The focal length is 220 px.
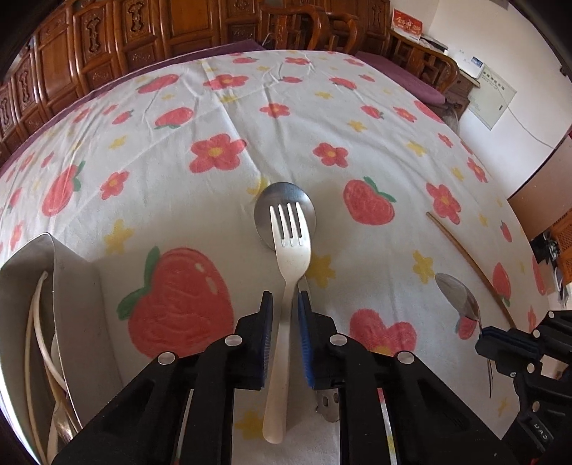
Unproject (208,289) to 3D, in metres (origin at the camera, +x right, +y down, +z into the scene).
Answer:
(-0.049, 0.029, 0.132)

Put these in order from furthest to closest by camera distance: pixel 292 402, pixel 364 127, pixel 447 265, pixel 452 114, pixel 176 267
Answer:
1. pixel 452 114
2. pixel 364 127
3. pixel 447 265
4. pixel 176 267
5. pixel 292 402

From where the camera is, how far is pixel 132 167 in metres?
0.171

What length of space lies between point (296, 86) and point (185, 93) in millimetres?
164

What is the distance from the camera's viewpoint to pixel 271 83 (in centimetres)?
26.2

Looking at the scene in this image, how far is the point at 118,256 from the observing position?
0.435 ft

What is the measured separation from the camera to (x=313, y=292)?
0.139 metres

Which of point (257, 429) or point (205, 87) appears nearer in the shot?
point (257, 429)

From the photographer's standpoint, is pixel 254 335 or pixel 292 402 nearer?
pixel 254 335

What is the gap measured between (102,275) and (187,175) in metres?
0.110

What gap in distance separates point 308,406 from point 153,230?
0.162 meters

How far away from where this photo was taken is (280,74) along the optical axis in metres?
0.285

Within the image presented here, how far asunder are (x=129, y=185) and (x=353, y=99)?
0.313m

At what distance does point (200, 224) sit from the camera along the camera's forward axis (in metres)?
0.151

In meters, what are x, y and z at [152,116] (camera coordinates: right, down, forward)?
(-0.172, -0.165, 0.211)

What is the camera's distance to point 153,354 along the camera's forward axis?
10.8cm

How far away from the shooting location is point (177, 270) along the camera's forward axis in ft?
0.442

